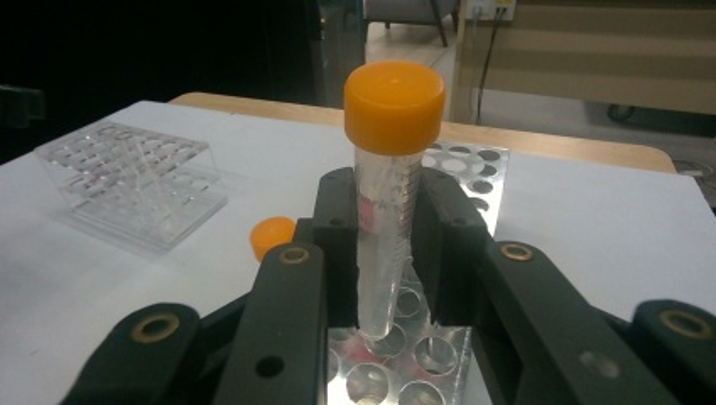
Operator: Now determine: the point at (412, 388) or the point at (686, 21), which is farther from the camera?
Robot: The point at (686, 21)
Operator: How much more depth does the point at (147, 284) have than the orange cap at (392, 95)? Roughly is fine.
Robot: 24 cm
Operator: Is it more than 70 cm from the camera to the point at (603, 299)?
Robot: Nope
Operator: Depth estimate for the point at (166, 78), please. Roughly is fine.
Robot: 106 cm
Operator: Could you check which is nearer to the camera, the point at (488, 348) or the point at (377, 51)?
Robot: The point at (488, 348)
